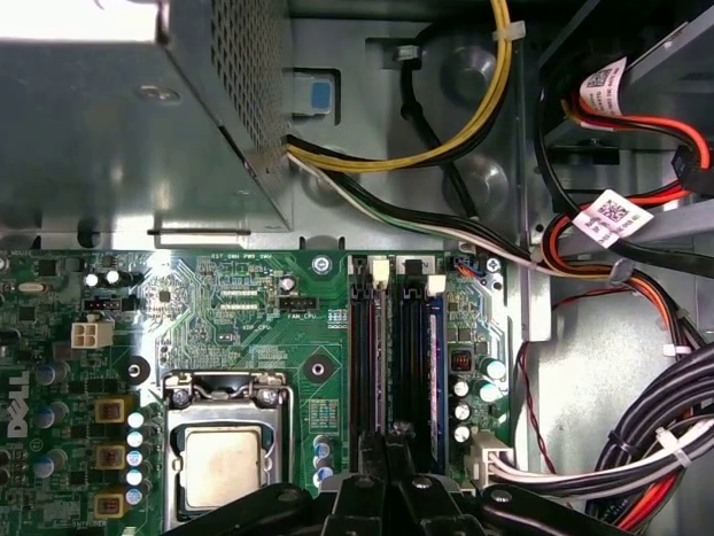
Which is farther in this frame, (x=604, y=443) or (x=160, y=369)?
(x=604, y=443)

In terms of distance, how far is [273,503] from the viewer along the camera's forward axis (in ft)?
0.301

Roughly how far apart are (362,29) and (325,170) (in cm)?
7.8

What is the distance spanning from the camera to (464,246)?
0.634 ft

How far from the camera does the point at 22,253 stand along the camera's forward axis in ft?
0.609

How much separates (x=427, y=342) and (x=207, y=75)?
0.436ft

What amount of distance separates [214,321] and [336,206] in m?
0.072

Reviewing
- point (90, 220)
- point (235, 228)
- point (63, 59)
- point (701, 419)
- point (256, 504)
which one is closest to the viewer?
point (63, 59)

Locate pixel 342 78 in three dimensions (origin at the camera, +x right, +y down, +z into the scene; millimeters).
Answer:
(-7, -86, 208)

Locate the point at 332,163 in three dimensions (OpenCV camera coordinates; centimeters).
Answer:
(-0.9, -3.9, 17.3)

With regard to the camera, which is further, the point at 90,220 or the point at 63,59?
the point at 90,220

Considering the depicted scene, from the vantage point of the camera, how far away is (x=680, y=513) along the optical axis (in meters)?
0.212

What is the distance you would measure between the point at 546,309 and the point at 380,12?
15.2cm

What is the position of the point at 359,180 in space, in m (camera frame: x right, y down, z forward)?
(0.001, -0.039, 0.203)

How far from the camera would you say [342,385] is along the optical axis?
7.42 inches

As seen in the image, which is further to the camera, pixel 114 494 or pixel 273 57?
pixel 114 494

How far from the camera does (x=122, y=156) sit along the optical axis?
0.092m

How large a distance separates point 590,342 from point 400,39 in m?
0.166

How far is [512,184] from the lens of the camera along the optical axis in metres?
0.207

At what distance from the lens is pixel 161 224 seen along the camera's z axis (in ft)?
0.590

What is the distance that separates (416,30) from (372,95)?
0.122 ft

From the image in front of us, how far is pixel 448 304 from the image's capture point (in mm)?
193

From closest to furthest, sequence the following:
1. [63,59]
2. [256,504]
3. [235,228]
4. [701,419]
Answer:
[63,59]
[256,504]
[701,419]
[235,228]
